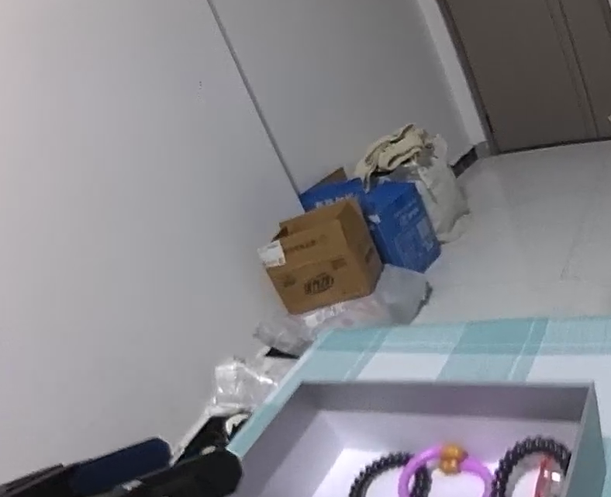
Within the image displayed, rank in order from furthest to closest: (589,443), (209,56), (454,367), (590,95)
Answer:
(590,95)
(209,56)
(454,367)
(589,443)

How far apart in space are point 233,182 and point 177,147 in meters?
0.204

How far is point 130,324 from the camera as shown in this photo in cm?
110.0

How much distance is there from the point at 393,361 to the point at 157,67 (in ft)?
3.773

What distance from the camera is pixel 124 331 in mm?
1085

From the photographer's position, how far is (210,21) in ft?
4.442

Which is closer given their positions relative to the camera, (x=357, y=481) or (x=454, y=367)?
(x=357, y=481)

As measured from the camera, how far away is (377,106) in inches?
75.62

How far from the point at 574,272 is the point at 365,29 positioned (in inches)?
54.53

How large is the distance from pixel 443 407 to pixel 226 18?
4.830ft

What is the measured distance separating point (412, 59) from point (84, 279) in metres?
1.786

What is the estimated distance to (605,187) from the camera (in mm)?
1536

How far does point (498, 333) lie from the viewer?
0.347 m

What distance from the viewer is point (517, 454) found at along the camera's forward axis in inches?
7.87

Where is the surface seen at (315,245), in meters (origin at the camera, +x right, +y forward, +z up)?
(0.027, 1.239, 0.009)

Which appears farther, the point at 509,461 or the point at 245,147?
the point at 245,147

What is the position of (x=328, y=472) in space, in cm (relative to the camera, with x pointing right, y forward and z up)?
(1.1, 29.2, -14.6)

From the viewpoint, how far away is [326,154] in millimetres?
1672

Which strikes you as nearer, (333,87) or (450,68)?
(333,87)

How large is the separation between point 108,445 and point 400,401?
97.4 cm

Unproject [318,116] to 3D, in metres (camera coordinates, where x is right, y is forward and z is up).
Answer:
(0.025, 1.663, 0.467)

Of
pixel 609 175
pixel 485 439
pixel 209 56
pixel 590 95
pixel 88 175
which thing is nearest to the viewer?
pixel 485 439

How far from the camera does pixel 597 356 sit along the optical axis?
268 millimetres
